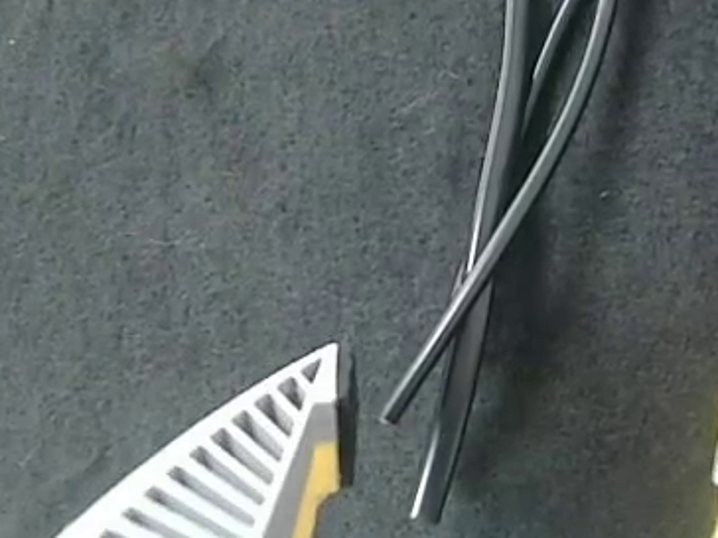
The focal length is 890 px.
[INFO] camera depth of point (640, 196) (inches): 6
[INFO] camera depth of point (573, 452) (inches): 6
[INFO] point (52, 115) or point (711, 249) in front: point (711, 249)
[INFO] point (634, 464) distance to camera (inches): 6
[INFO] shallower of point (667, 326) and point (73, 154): point (667, 326)
